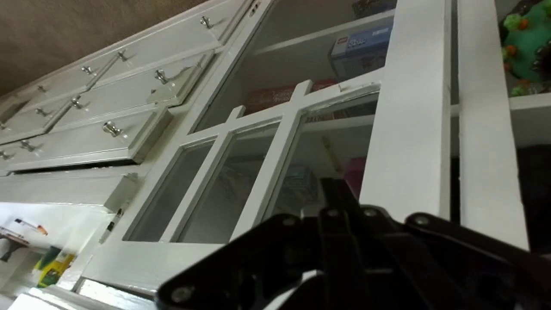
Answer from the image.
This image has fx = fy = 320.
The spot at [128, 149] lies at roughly 60.5cm from the camera.
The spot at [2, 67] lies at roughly 185.5cm from the camera.
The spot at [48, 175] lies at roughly 75.9cm from the camera.
